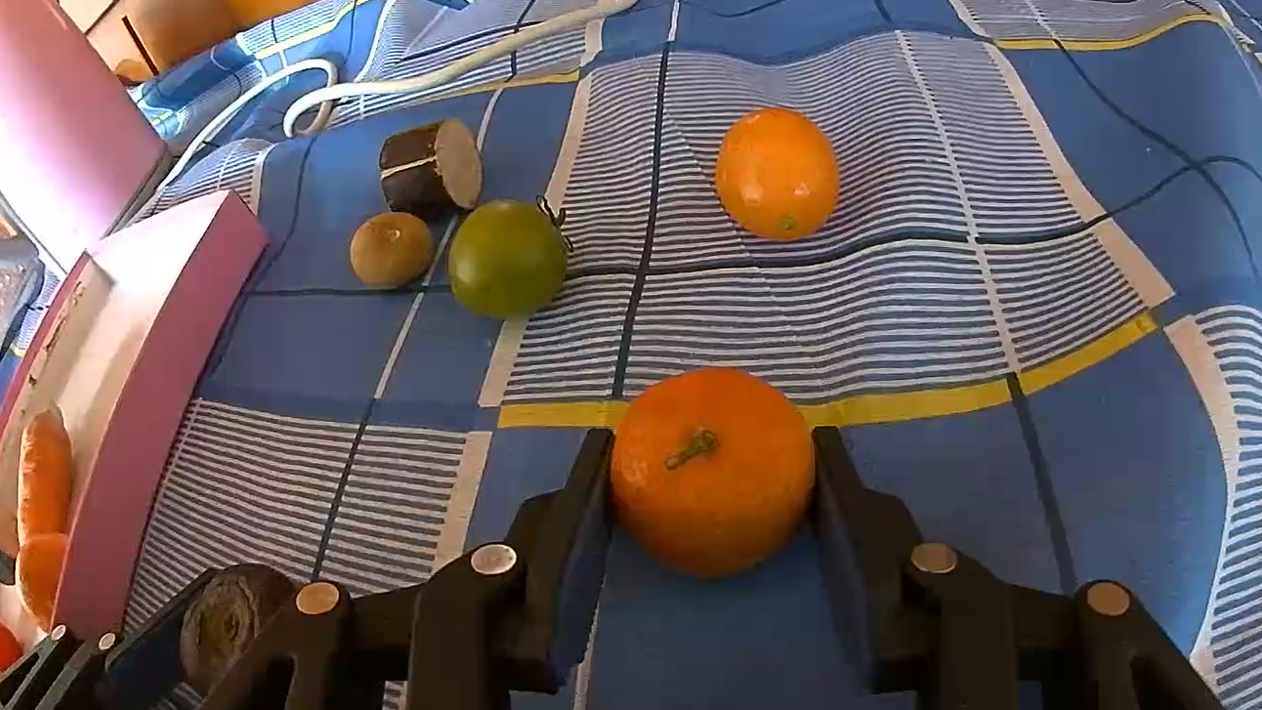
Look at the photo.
Vertical direction of the orange fruit at (775,178) from the blue checked bedcover at (1150,292) in the frame: up
For the blue checked bedcover at (1150,292) to get to the orange fruit at (775,178), it must be dragged across the image to the left.
To place the blue checked bedcover at (1150,292) at the green fruit at (504,257), the robot would have to move it horizontally to the left in the image.
